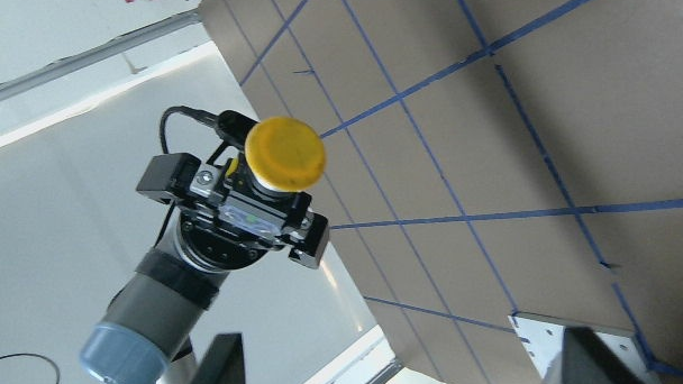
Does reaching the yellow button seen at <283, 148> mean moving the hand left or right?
left
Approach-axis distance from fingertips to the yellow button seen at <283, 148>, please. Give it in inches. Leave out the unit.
4.6
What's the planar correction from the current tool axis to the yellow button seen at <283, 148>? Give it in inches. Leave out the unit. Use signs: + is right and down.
(-2.1, -1.9)
